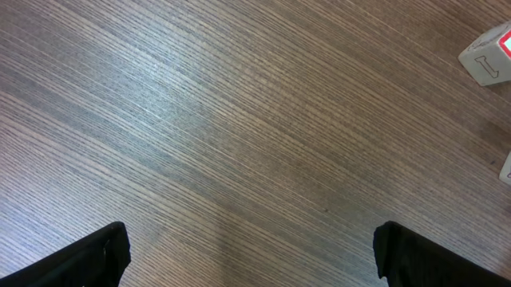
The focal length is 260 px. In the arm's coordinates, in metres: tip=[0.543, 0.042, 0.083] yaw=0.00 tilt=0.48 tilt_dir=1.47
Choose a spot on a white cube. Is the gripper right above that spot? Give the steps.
White cube: at (485, 58)
Going straight down, the gripper lands at: (248, 192)
Error right in the picture ≈ 0.161 m
Error up in the picture ≈ 0.097 m
Picture right, in the arm's axes = (cos(yaw), sin(yaw)) = (cos(0.00), sin(0.00)) = (1.000, 0.000)
Picture up, in the arm's axes = (-sin(yaw), cos(yaw)) = (0.000, 1.000)
Move = error right × picture right + error up × picture up = 0.161 × (1.000, 0.000) + 0.097 × (0.000, 1.000) = (0.161, 0.097) m
Target = tip + move = (0.543, 0.042) + (0.161, 0.097) = (0.704, 0.139) m
Distance to move = √(0.161² + 0.097²) = 0.188 m
Lined up (within 0.02 m)? 0.188 ≥ 0.02, so no
